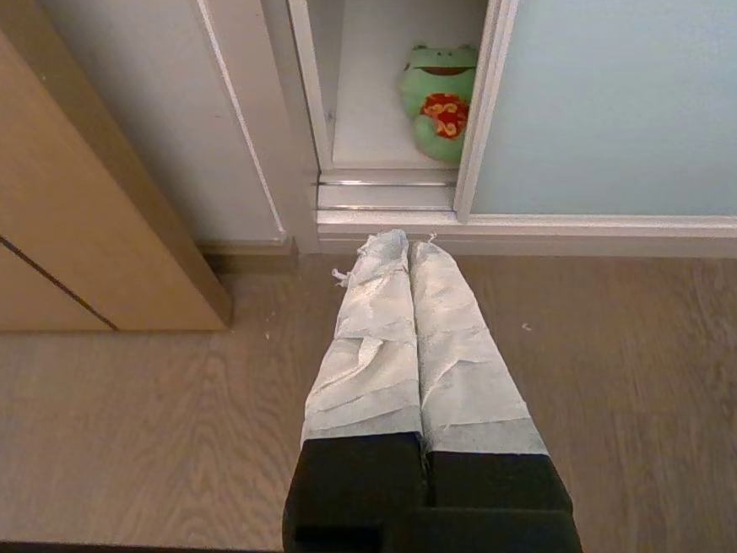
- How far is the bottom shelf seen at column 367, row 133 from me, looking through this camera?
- 817mm
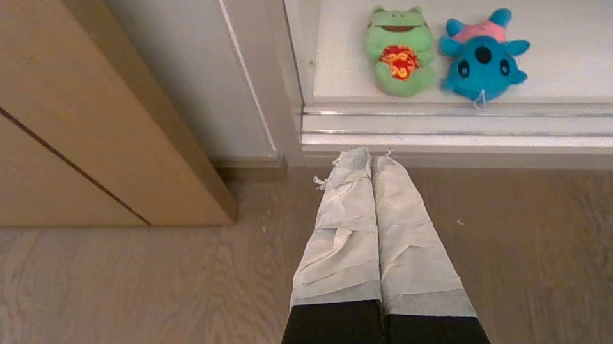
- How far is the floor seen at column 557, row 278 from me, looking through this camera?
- 683mm
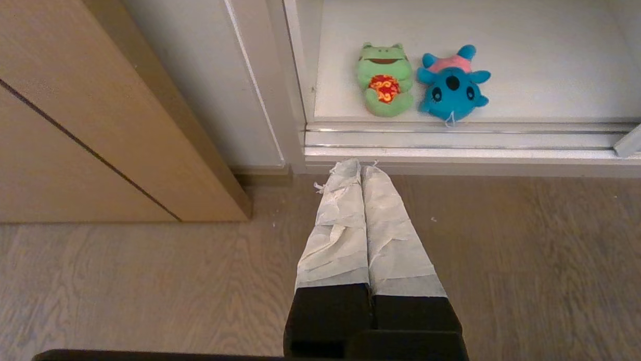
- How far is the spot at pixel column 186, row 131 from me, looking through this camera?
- 456mm
